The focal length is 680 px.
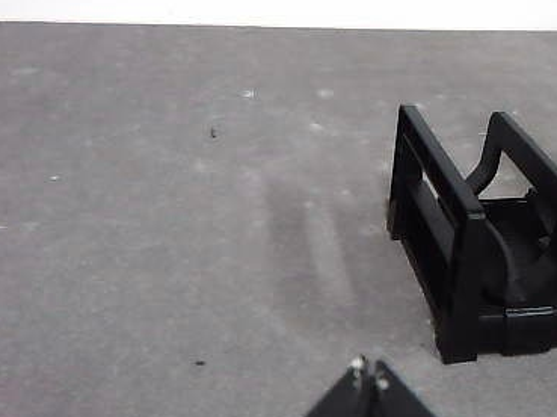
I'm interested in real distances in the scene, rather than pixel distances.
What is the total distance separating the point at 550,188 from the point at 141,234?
220 mm

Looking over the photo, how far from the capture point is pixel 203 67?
63.2 centimetres

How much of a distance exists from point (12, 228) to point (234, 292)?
134mm

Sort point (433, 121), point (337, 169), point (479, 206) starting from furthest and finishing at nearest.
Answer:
point (433, 121)
point (337, 169)
point (479, 206)

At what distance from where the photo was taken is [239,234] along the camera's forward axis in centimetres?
39.3

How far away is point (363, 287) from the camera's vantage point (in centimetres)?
35.0

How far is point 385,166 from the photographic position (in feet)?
1.536

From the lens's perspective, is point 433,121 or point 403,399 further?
point 433,121

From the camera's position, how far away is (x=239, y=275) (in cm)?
35.8

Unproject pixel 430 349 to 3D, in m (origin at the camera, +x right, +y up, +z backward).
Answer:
(0.070, -0.066, -0.309)

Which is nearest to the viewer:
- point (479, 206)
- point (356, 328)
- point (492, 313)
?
point (479, 206)

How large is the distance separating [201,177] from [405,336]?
18.9cm

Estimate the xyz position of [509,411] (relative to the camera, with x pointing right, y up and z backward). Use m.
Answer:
(0.097, -0.086, -0.276)

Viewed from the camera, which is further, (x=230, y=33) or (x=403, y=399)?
(x=230, y=33)

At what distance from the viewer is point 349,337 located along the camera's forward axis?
31.7 centimetres

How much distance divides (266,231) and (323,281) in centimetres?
5.6

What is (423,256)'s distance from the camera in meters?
0.352

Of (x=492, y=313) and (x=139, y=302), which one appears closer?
(x=492, y=313)

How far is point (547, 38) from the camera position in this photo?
741mm

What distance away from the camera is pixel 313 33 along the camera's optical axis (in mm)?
731

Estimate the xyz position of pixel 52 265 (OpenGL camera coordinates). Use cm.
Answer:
(-11.4, -2.9, -36.7)

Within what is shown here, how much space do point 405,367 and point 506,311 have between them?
5.2 centimetres

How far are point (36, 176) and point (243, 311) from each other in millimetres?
187
